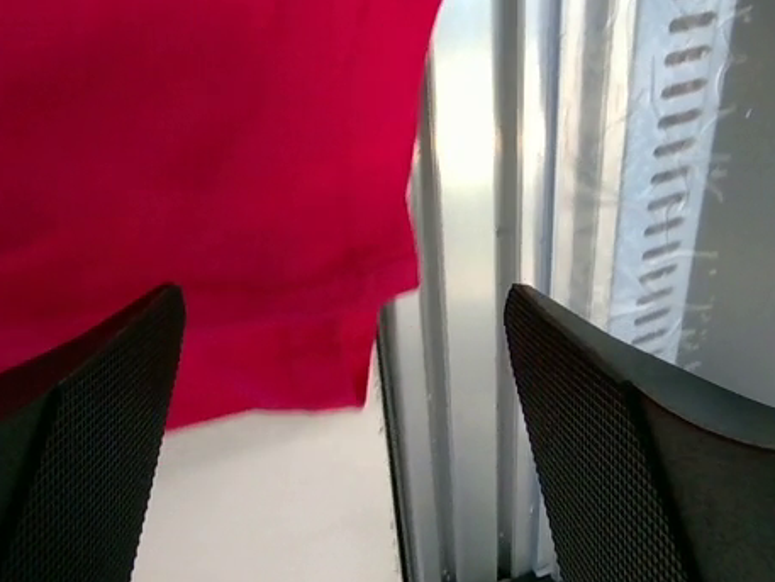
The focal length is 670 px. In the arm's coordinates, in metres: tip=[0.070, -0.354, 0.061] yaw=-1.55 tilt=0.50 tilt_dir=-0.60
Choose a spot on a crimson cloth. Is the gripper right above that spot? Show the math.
Crimson cloth: at (97, 90)
Spot straight below the gripper: (302, 229)
Offset right in the image ~ -0.046 m
Offset up in the image ~ 0.041 m
Image right, in the arm's axes = (cos(yaw), sin(yaw)) = (cos(-1.55), sin(-1.55)) = (0.021, -1.000)
Image up, in the arm's axes = (-sin(yaw), cos(yaw)) = (1.000, 0.021)
Move = offset right * image right + offset up * image up = -0.046 * (0.021, -1.000) + 0.041 * (1.000, 0.021) = (0.040, 0.047) m
Goal = tip + move = (0.070, -0.354) + (0.040, 0.047) = (0.110, -0.307) m
Distance to move = sqrt(0.040**2 + 0.047**2) = 0.062 m
Lined up (within 0.02 m)? 0.062 >= 0.02, so no
